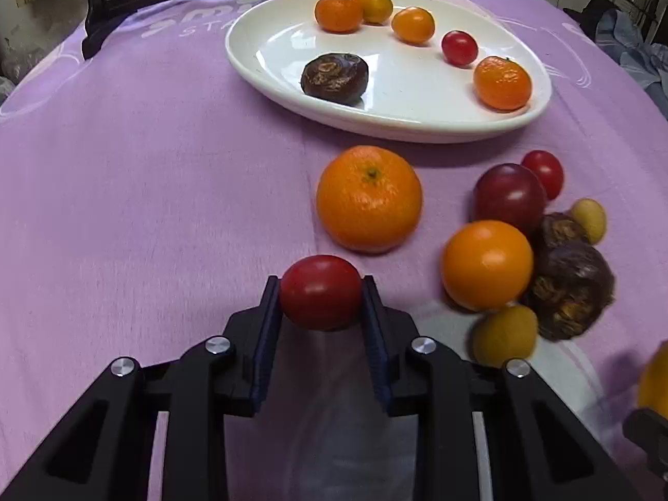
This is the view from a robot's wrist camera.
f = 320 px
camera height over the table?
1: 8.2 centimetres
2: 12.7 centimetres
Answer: 2
